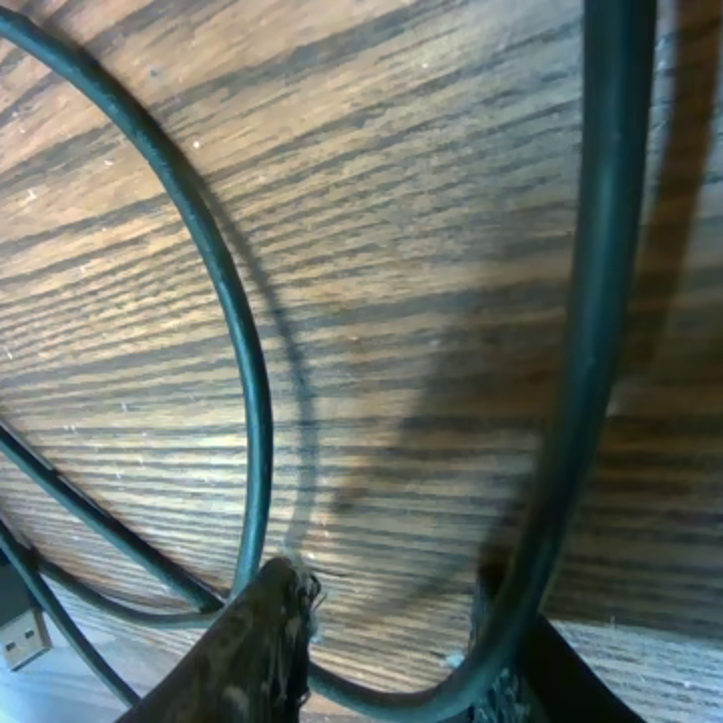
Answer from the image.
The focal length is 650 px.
[request] Relative to the gripper's current aim, how far over and up or down is the flat plug at 13,611?
A) 12 cm left, 9 cm down
B) 12 cm left, 9 cm up
C) 12 cm right, 9 cm down
D) 12 cm right, 9 cm up
[reply] A
[request] How far should the end effector advance along its axis to be level with the flat plug at 13,611?
A) 8 cm
B) 5 cm
[reply] A
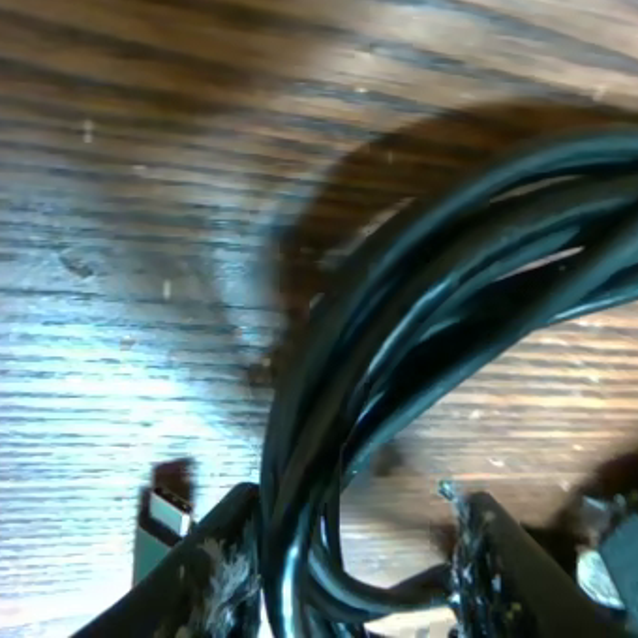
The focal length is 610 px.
[request] How far should the end effector advance along its axis to be level with the silver-tipped plug at 169,507? No need to be exact.
[reply] 1 cm.
